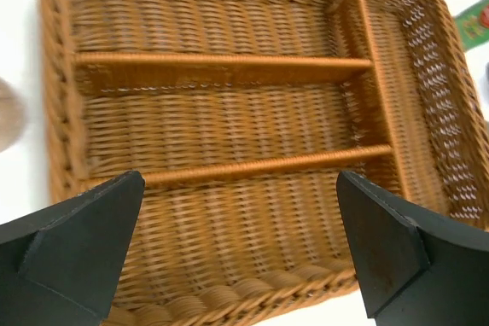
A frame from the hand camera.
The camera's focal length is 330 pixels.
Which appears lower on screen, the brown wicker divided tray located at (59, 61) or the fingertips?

The fingertips.

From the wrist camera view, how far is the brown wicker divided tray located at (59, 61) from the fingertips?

0.150 m.

